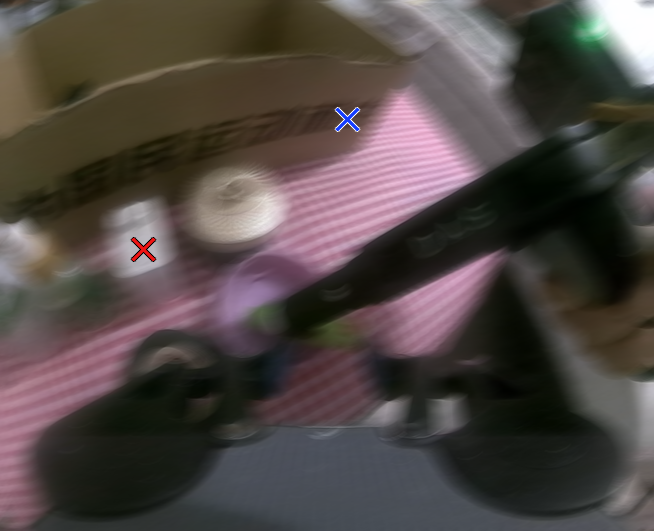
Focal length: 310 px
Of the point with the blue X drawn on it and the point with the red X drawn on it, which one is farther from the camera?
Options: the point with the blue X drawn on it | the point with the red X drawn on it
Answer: the point with the blue X drawn on it
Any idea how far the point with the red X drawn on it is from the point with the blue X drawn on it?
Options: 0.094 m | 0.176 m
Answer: 0.176 m
